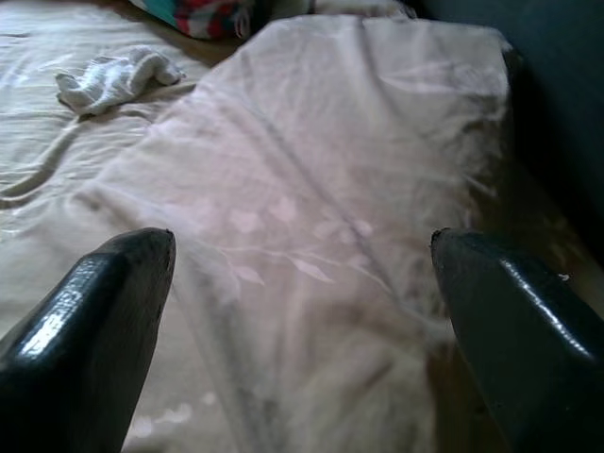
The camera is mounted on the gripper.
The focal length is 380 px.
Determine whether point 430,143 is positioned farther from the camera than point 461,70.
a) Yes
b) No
b) No
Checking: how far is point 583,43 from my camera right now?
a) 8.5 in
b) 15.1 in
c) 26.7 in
b) 15.1 in
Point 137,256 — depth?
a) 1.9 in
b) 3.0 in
b) 3.0 in
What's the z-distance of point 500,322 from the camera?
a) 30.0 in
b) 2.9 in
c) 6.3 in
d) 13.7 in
b) 2.9 in
